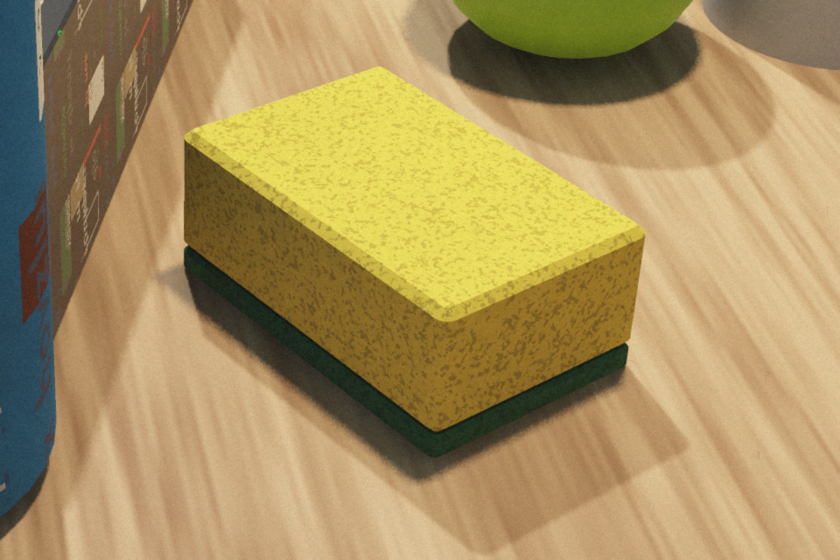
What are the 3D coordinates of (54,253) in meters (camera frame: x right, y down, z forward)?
(-0.079, -0.006, 0.452)

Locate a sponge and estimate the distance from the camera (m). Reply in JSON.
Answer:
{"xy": [410, 255], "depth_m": 0.431}

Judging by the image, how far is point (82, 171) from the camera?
0.473 meters

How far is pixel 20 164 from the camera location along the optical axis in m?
0.371

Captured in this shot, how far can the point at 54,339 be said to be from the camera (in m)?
0.462

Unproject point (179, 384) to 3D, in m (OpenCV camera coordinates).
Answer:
(-0.052, 0.023, 0.451)

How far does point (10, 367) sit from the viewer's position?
1.272 ft

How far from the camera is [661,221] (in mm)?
520

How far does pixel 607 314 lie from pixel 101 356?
0.364ft

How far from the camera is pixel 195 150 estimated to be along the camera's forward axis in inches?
18.35

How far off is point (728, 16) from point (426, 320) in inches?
8.84

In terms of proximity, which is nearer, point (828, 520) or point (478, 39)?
point (828, 520)

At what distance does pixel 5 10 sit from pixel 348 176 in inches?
4.73

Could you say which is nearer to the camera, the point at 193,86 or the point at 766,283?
the point at 766,283

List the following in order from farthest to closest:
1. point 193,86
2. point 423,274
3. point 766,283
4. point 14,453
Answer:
point 193,86 > point 766,283 > point 423,274 > point 14,453

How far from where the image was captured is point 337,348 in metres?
0.447

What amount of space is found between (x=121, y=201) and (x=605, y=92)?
144 millimetres

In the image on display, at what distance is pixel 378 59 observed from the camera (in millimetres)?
583
